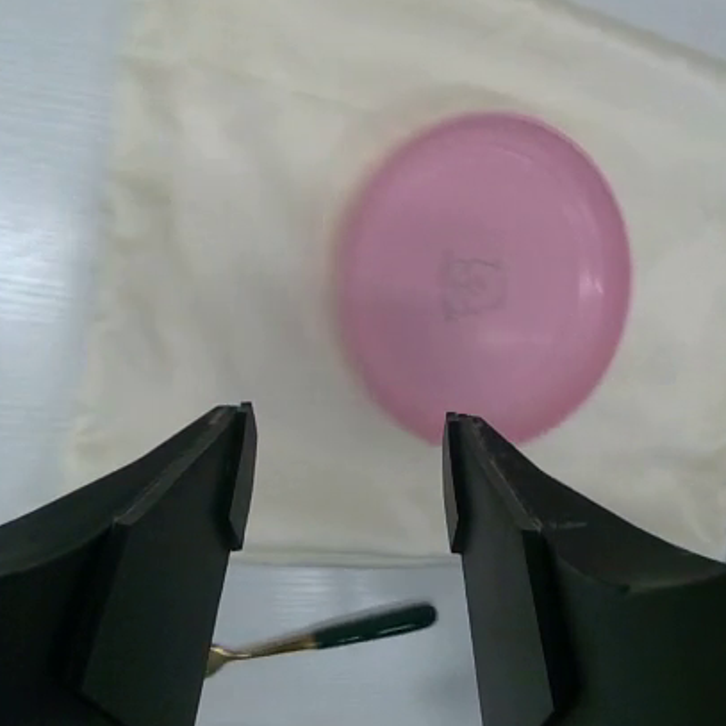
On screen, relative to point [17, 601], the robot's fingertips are higher.
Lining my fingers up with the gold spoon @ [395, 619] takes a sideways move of 0.020m to the right.
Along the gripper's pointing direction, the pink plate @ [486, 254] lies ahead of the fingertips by 0.236m.
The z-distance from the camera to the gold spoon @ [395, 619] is 0.446m.
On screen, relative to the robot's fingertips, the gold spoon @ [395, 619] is lower.
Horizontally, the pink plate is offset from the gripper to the right.
